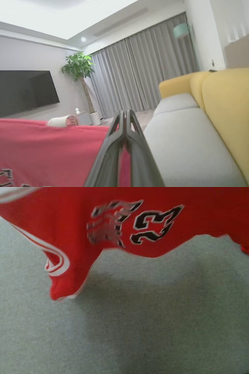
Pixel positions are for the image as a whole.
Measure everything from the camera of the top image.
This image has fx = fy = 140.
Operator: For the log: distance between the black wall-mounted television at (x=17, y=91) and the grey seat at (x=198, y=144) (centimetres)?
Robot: 260.3 cm
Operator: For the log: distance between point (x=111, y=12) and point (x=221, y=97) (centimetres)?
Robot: 293.5 cm
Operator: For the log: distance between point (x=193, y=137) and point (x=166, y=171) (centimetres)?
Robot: 32.6 cm
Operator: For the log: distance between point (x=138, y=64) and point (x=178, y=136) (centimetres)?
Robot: 297.2 cm
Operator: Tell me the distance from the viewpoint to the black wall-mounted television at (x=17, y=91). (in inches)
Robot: 86.3 in
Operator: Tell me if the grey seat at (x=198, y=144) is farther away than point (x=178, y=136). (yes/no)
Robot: no
